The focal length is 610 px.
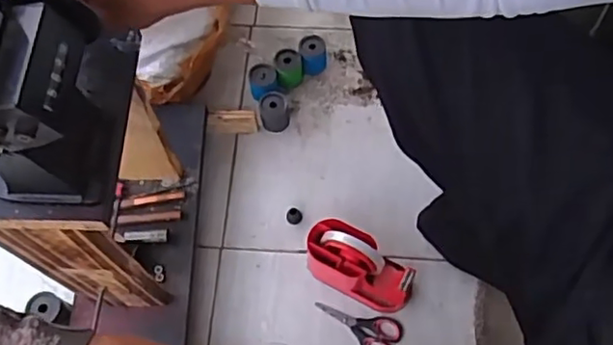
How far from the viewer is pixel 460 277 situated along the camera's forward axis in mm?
842

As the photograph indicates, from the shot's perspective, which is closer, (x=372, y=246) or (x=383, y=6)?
(x=383, y=6)

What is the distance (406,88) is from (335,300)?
1.130 feet

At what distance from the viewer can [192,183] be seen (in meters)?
0.866

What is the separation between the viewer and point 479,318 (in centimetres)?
80.9

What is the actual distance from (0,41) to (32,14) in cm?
2.7

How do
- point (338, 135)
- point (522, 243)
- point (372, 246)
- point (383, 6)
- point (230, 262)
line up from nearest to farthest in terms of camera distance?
1. point (383, 6)
2. point (522, 243)
3. point (372, 246)
4. point (230, 262)
5. point (338, 135)

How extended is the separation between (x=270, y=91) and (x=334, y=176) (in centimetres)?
16.8

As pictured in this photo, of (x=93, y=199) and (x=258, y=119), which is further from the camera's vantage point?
(x=258, y=119)

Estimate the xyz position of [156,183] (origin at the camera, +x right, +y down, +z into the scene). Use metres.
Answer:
(-0.212, 0.016, 0.864)

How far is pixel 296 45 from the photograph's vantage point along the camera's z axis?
3.242ft

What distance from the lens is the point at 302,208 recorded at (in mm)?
907

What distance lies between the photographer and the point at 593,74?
53.3 centimetres

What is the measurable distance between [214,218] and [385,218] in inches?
9.93

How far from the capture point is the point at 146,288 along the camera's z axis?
718 mm

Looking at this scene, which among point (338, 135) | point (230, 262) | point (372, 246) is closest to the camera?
point (372, 246)

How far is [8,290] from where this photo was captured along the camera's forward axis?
912mm

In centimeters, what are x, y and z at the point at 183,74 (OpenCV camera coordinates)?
(-18.3, -14.6, 91.1)

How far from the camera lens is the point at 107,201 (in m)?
0.503

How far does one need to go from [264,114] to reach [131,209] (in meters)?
0.245

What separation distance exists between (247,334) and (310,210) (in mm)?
200

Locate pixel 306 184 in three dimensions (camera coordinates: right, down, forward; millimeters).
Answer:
(1, 18, 922)
